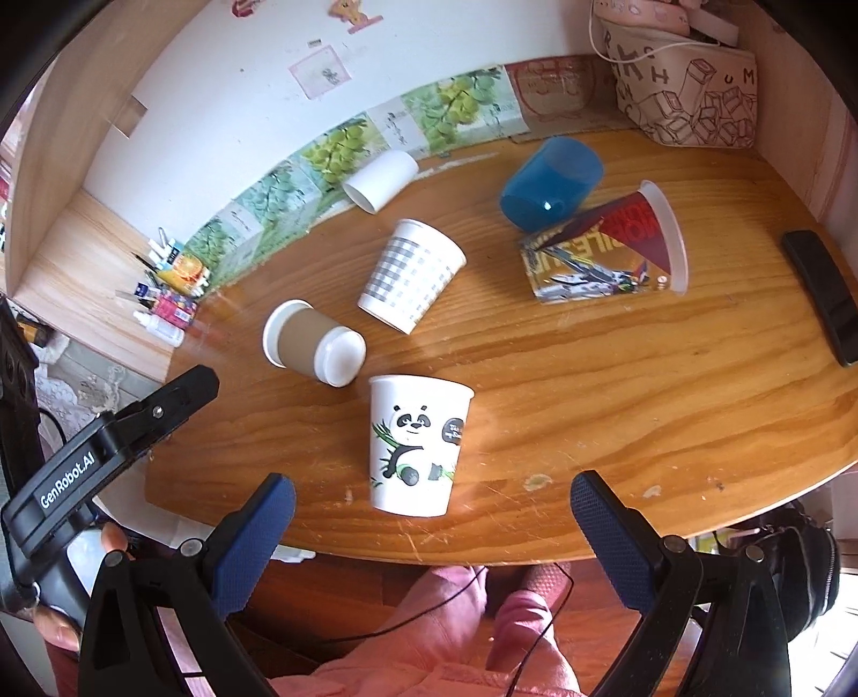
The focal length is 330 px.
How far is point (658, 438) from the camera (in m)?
0.19
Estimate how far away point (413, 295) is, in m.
0.27
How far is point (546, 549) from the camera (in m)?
0.19
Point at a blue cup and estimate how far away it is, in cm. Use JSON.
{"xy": [552, 182], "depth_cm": 24.2}
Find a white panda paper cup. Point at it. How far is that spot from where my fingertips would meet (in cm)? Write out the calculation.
Where the fingertips would meet: pixel (437, 470), depth: about 12.9 cm
White panda paper cup: pixel (415, 445), depth: about 19.9 cm
Forward = object depth - fingertip depth = 19.9 - 12.9 = 7.0 cm
Right of the fingertips: about -1.2 cm
Down from the fingertips: about 0.4 cm
Total distance = sqrt(forward^2 + right^2 + down^2) = sqrt(7.0^2 + (-1.2)^2 + 0.4^2) = 7.1 cm
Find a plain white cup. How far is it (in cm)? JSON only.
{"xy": [381, 179], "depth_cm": 36.6}
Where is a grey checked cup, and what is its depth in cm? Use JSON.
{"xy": [409, 282], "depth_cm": 26.0}
